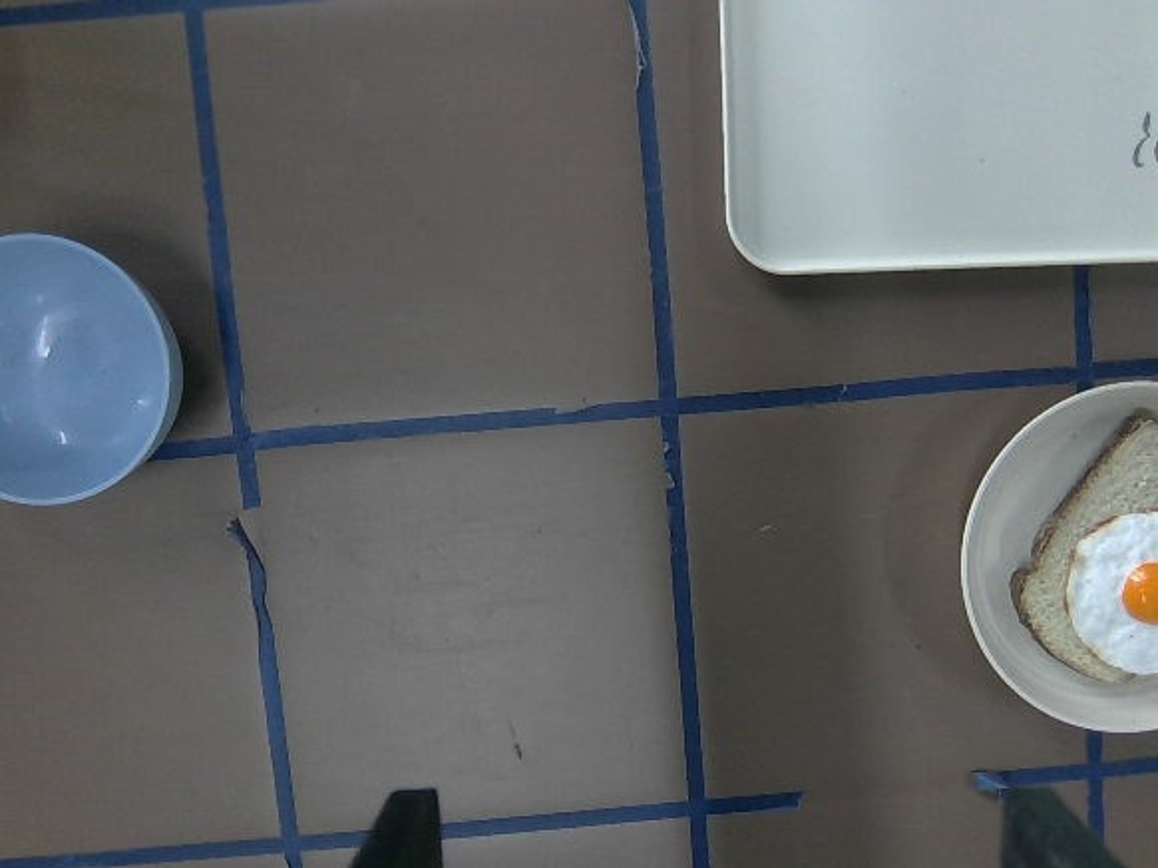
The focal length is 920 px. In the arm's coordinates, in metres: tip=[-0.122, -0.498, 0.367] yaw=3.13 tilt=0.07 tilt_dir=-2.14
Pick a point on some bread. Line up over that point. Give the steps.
Bread: pixel (1143, 472)
Where the gripper would land: (644, 549)
Offset right in the image ≈ 0.277 m
Offset up in the image ≈ 0.038 m
Image right, in the arm's axes = (cos(yaw), sin(yaw)) = (cos(3.13), sin(3.13)) = (-1.000, 0.012)
Image up, in the arm's axes = (-sin(yaw), cos(yaw)) = (-0.012, -1.000)
Move = offset right × image right + offset up × image up = 0.277 × (-1.000, 0.012) + 0.038 × (-0.012, -1.000) = (-0.277, -0.035) m
Target = tip + move = (-0.122, -0.498) + (-0.277, -0.035) = (-0.399, -0.533) m
Distance to move = √((-0.277)² + (-0.035)²) = 0.279 m
Lined up before moving (within 0.02 m)? 0.279 ≥ 0.02, so no
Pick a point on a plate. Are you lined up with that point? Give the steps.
Plate: pixel (1055, 448)
Where the gripper would land: (644, 549)
Offset right in the image ≈ 0.233 m
Offset up in the image ≈ 0.053 m
Image right, in the arm's axes = (cos(yaw), sin(yaw)) = (cos(3.13), sin(3.13)) = (-1.000, 0.012)
Image up, in the arm's axes = (-sin(yaw), cos(yaw)) = (-0.012, -1.000)
Move = offset right × image right + offset up × image up = 0.233 × (-1.000, 0.012) + 0.053 × (-0.012, -1.000) = (-0.234, -0.050) m
Target = tip + move = (-0.122, -0.498) + (-0.234, -0.050) = (-0.356, -0.548) m
Distance to move = √((-0.234)² + (-0.050)²) = 0.239 m
Lined up (within 0.02 m)? 0.239 ≥ 0.02, so no
